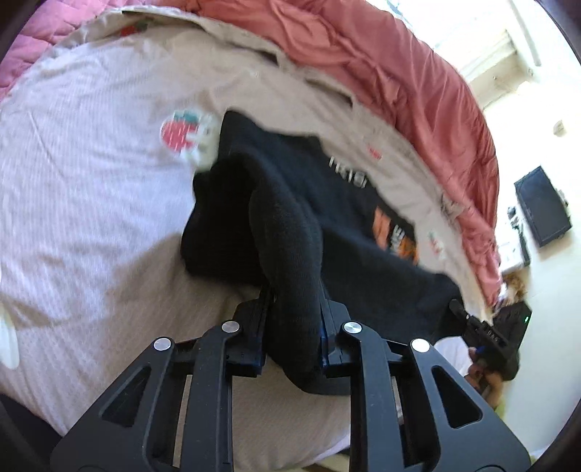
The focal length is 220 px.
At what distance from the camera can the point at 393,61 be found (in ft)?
1.506

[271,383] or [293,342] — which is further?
[271,383]

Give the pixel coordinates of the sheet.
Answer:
(182, 133)

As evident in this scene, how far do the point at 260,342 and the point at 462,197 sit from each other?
963 mm

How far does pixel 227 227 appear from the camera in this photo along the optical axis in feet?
0.450

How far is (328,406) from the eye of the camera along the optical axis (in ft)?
0.553

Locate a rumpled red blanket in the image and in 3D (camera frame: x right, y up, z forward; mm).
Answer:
(381, 73), at (262, 454, 482)

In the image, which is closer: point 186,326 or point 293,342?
point 293,342

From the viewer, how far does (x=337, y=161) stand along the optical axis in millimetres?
350

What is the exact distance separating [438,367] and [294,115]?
383 mm

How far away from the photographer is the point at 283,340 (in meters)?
0.078

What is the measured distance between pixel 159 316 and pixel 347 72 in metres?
0.667

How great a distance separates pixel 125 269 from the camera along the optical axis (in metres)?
0.126

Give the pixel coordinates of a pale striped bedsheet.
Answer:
(91,182)

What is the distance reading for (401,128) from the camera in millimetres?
626

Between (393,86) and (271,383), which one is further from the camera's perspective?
(393,86)

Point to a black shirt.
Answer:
[327,218]

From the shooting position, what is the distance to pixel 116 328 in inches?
4.16

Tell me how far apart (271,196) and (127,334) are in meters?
0.133

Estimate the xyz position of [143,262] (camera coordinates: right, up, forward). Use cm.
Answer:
(-10.7, -2.2, 13.7)

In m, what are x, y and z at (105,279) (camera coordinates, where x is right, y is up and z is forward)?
(-0.129, -0.033, 0.113)
